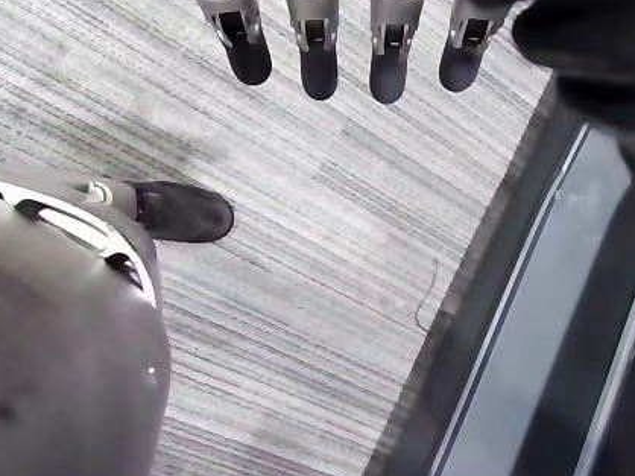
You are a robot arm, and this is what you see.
> Which is the more distant of the floor at (56,52) and point (12,231)?
a: point (12,231)
b: the floor at (56,52)
b
> From where this photo was taken, how far away is point (249,88)?
a: 0.394 m
b: 0.556 m
b
> Guess how far point (593,364) is from the lens.
a: 1.035 m
b: 1.898 m
c: 3.481 m
d: 0.564 m
d
> How far away does point (307,455) sit from the point where this was shot?
a: 0.369 m
b: 0.221 m
c: 1.029 m
d: 0.616 m
d
> i need the depth for point (129,377)
a: 0.099 m
b: 0.183 m
b
> distance camera point (427,317)
a: 0.635 m
b: 6.357 m
c: 2.949 m
d: 1.368 m
a
